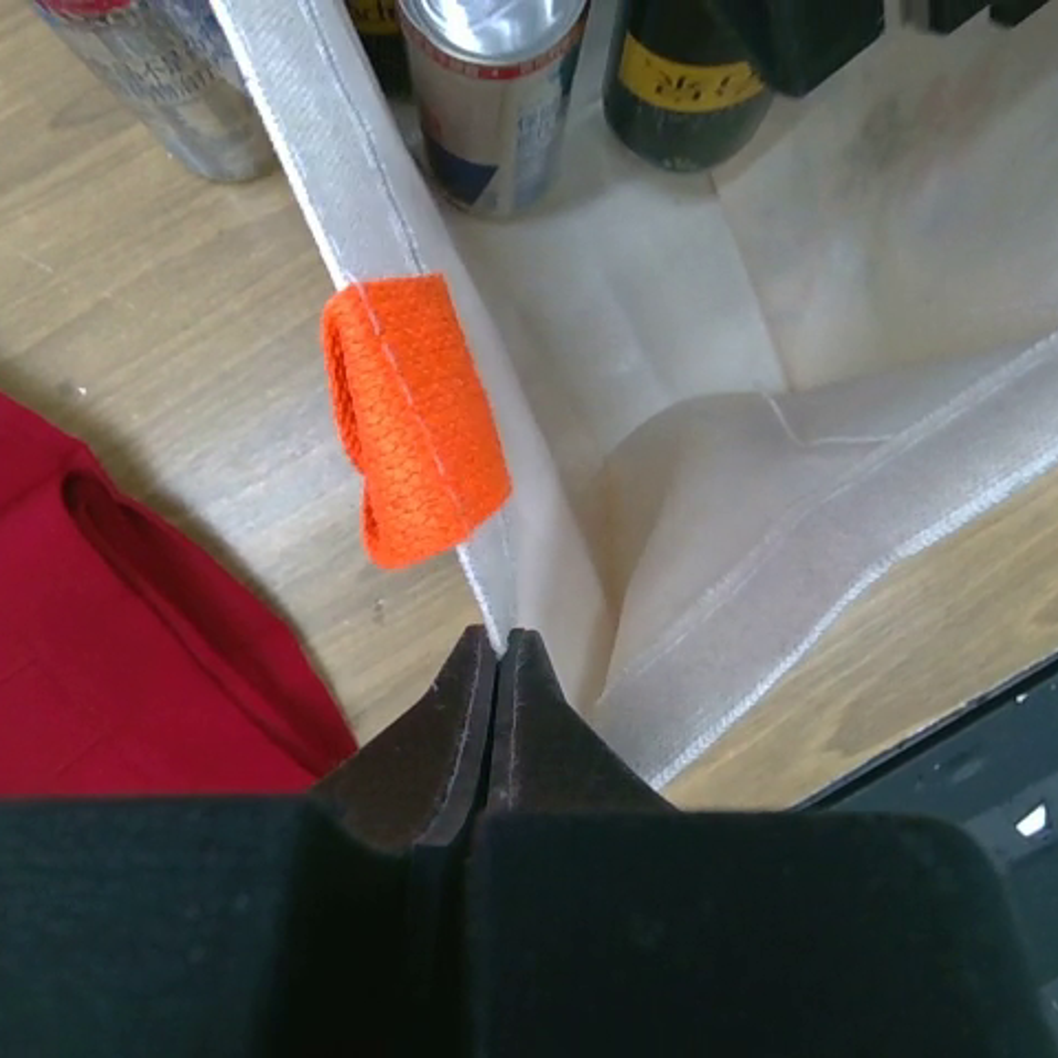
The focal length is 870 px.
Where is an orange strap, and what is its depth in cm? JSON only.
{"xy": [415, 424], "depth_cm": 12.5}
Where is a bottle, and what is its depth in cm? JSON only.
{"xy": [684, 93], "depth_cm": 25.9}
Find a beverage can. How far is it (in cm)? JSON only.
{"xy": [488, 60], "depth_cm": 22.0}
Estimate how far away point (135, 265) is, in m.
0.344
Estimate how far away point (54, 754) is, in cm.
31.5
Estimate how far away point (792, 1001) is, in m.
0.029
